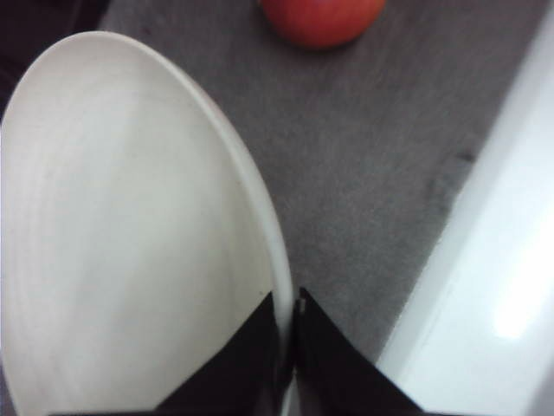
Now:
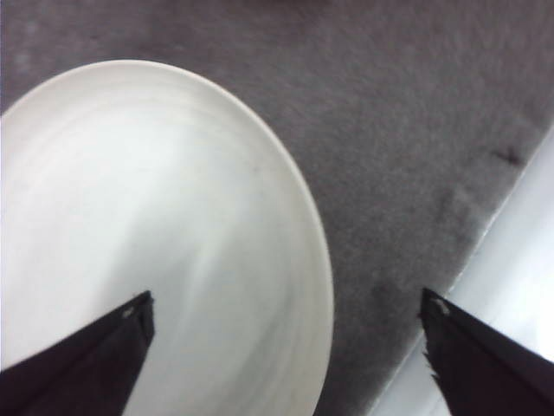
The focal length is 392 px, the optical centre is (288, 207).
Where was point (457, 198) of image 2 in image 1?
[438, 184]
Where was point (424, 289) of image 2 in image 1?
[423, 242]
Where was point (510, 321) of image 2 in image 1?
[475, 255]
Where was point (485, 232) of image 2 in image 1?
[456, 203]
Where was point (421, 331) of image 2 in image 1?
[422, 269]
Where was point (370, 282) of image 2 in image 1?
[389, 242]
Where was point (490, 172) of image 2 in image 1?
[456, 167]
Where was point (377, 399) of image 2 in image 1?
[400, 313]
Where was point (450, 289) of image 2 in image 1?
[439, 240]
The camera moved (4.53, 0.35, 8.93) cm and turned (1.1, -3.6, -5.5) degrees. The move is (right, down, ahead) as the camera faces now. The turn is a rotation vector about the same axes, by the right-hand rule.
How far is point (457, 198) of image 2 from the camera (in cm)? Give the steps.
Same point in image 1: (438, 184)
Lens distortion: small
With the camera's turn undone = (438, 184) rotated by (-1.1, 3.6, 5.5) degrees = (468, 207)
Parallax in x = 468 − 457 = 11 px
Pixels from centre = 468 − 288 = 180 px
Depth = (focal length × move right − pixels from centre × move ahead) ÷ parallax = (392 × 4.53 − 180 × 8.93) ÷ 11 = (1775.76 − 1607.4) ÷ 11 = 168.36 ÷ 11 = 15.3 cm
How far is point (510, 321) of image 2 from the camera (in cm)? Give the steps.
Same point in image 1: (475, 255)
Lens distortion: small
With the camera's turn undone = (475, 255) rotated by (-1.1, 3.6, 5.5) degrees = (501, 284)
Parallax in y = 284 − 321 = -37 px
Pixels from centre = 284 − 207 = 77 px
Depth = (focal length × move down − pixels from centre × move ahead) ÷ parallax = (392 × 0.35 − 77 × 8.93) ÷ (-37) = (137.2 − 687.61) ÷ (-37) = -550.41 ÷ (-37) = 14.9 cm
